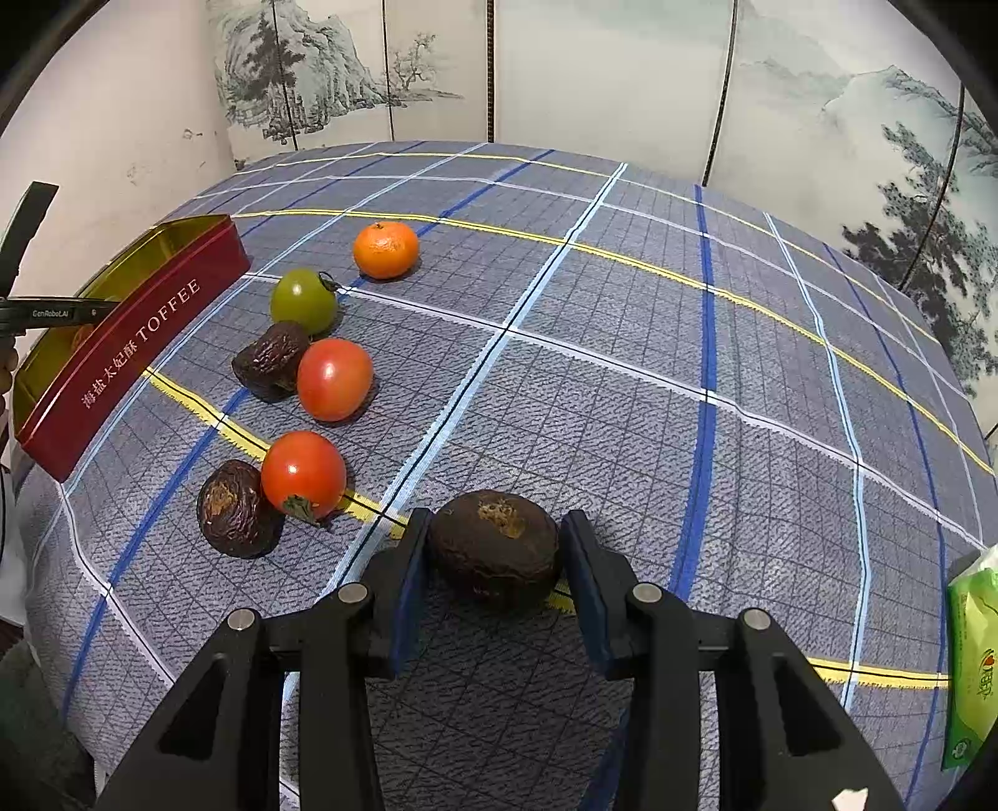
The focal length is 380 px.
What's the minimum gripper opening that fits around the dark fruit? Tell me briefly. Around 0.039 m across.
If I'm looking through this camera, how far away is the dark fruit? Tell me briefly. 0.096 m.
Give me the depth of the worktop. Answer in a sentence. It's 0.169 m away.
